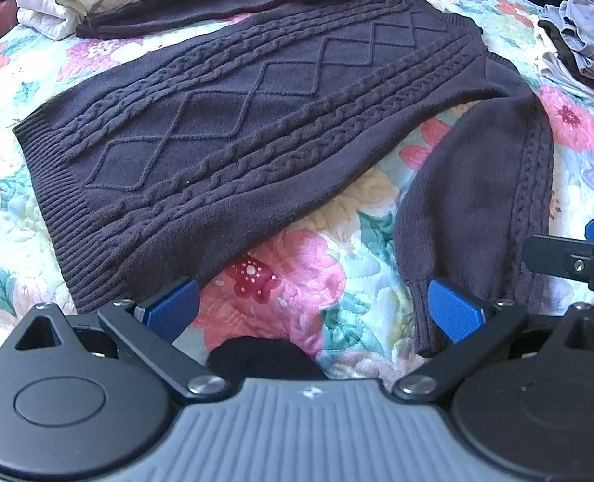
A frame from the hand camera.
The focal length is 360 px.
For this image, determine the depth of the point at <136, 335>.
80 millimeters
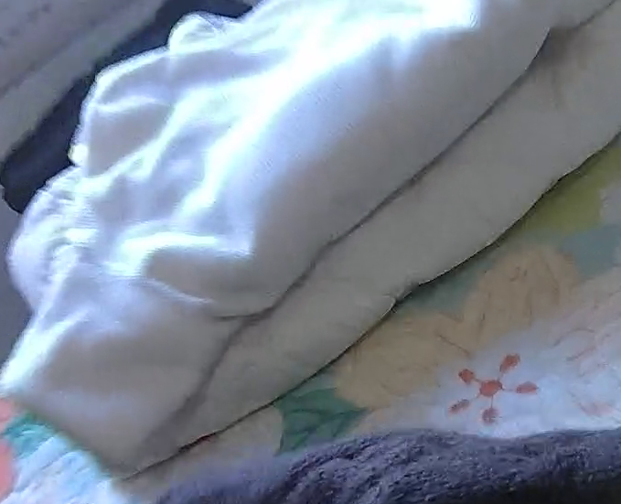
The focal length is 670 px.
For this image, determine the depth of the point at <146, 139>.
407 millimeters
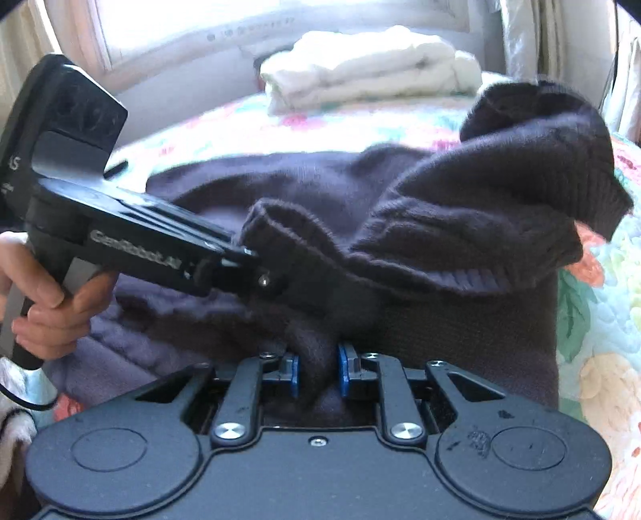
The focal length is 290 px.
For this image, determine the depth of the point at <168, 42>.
728 millimeters
